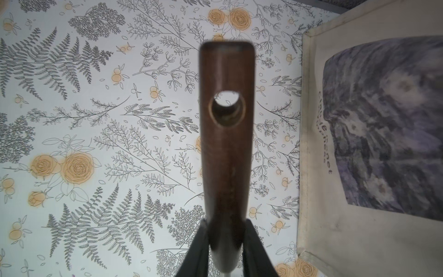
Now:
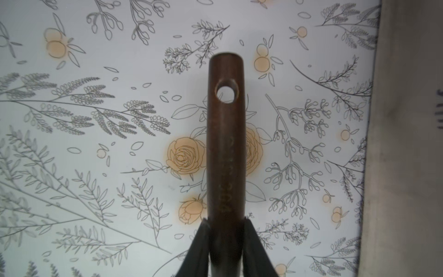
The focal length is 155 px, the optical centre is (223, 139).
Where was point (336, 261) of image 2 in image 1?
[286, 210]
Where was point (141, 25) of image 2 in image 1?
[189, 85]
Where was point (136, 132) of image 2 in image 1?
[183, 131]
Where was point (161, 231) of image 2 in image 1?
[191, 180]
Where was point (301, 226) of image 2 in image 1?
[264, 186]
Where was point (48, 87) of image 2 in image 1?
[148, 109]
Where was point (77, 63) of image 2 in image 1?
[161, 100]
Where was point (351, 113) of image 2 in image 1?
[290, 127]
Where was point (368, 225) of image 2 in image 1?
[303, 188]
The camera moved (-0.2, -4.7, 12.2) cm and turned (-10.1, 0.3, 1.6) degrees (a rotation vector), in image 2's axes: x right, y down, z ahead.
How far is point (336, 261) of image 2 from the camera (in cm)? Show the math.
In image 1: (286, 210)
Lens distortion: small, but non-square pixels can throw off triangulation
Depth: about 14.2 cm
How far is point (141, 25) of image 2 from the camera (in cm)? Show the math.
In image 1: (189, 85)
Lens distortion: small, but non-square pixels can throw off triangulation
Depth: about 10.9 cm
